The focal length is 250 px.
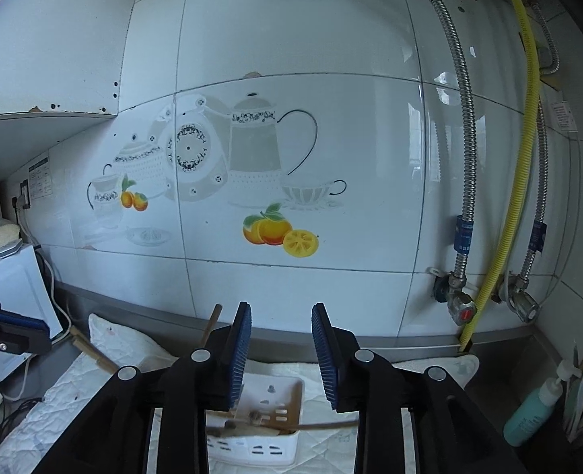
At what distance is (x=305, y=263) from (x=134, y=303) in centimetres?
35.4

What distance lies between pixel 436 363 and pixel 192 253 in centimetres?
41.4

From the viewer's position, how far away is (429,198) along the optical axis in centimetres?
27.6

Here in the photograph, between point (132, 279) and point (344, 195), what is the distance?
0.395 m

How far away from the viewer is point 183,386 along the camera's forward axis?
59 millimetres

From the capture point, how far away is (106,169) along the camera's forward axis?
33.4cm

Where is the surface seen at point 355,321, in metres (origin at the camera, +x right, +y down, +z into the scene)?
(0.095, 0.124, 0.341)

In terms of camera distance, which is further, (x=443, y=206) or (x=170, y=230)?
(x=170, y=230)

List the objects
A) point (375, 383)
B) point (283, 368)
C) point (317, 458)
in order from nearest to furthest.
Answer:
point (375, 383)
point (317, 458)
point (283, 368)

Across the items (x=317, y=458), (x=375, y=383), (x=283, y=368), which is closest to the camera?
(x=375, y=383)

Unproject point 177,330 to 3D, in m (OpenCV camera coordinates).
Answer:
(-0.196, 0.160, 0.373)

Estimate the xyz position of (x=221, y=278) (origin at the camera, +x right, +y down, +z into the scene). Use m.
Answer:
(-0.104, 0.061, 0.355)

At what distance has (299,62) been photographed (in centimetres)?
25.3

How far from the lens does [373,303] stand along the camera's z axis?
328mm

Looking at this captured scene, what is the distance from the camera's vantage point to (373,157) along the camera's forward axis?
0.903ft

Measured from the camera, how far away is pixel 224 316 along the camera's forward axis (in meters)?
0.375

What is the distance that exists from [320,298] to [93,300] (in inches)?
19.41

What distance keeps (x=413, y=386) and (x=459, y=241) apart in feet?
0.824

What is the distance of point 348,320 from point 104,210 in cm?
46.0

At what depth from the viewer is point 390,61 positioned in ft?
0.767

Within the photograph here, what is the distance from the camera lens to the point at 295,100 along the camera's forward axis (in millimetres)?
269

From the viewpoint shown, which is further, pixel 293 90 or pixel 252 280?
pixel 252 280

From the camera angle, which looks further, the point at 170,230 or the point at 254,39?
the point at 170,230
